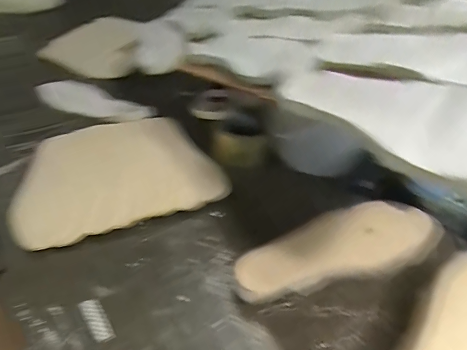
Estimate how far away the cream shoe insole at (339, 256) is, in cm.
50.0
